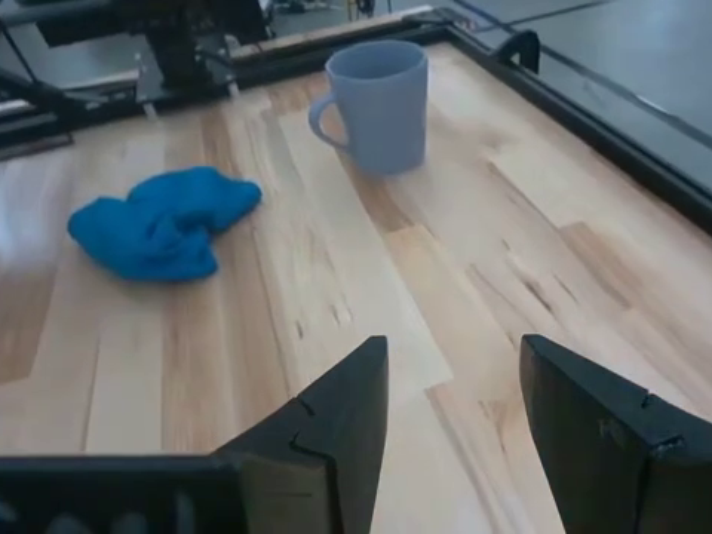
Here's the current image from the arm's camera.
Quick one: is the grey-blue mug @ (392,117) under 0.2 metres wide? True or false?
True

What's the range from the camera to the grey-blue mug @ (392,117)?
41 centimetres

